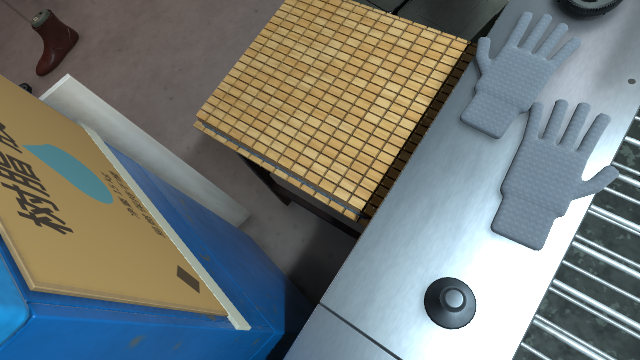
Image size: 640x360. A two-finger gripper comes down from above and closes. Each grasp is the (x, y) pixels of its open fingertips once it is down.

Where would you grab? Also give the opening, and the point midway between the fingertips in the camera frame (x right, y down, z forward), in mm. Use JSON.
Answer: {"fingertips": [[423, 278], [477, 330]], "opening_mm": 89, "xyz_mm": [170, 163, 529]}

